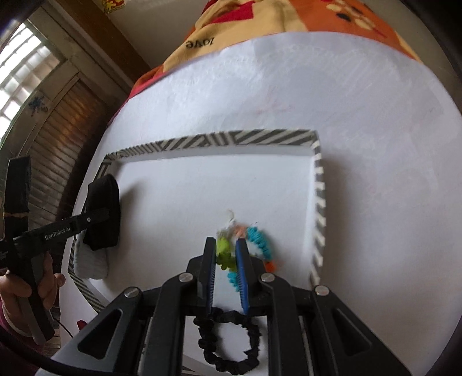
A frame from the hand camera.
Prompt: Looking at this photo, is point (359, 123) farther from the camera than point (356, 264)? (yes/no)
Response: Yes.

Prompt: I'm checking: point (284, 147) further than 8 centimeters from the camera? (yes/no)
Response: Yes.

Prompt: Is point (101, 283) set back farther from the camera than point (136, 75)? (yes/no)
Response: No.

Prompt: Of the two, point (180, 102) and point (238, 320), which is closest to the camera?
Response: Point (238, 320).

Prompt: From point (101, 283), how far is point (284, 147), in cm?
Response: 30.5 centimeters.

